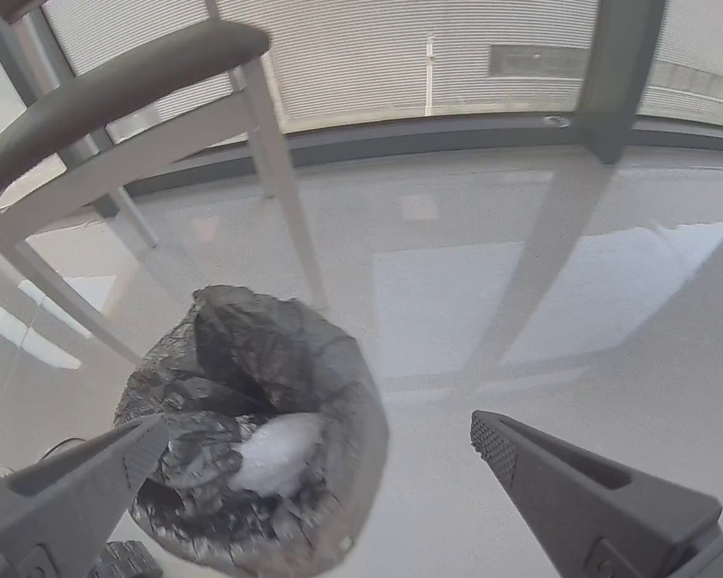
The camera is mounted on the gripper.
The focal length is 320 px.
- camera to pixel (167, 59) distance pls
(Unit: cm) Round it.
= 20
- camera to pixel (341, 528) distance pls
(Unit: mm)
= 216
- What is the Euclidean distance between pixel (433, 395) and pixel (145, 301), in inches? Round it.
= 24
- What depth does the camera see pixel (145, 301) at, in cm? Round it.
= 61
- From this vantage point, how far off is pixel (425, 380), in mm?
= 487
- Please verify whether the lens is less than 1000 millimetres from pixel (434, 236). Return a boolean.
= true
